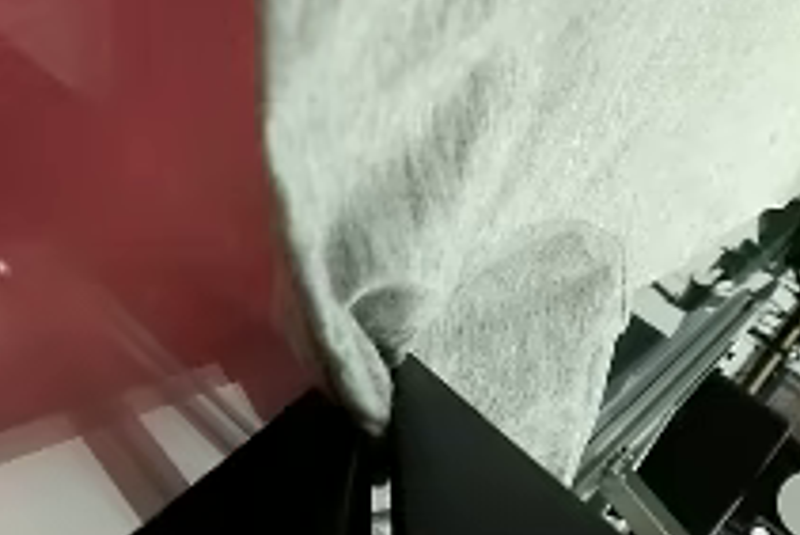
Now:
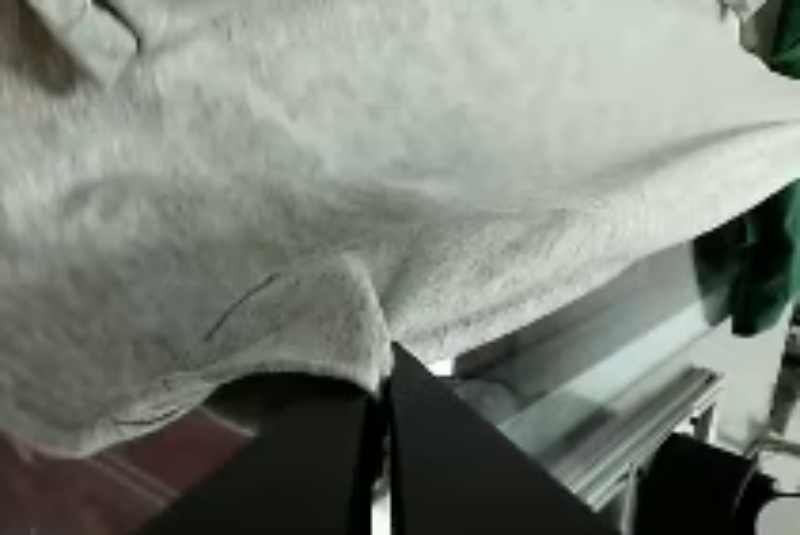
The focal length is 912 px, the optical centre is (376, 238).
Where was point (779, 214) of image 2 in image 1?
out of view
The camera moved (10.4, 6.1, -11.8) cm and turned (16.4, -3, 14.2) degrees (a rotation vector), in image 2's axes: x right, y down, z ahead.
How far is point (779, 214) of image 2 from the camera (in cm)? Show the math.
Match in image 1: out of view, so can't triangulate
Depth: about 83.5 cm
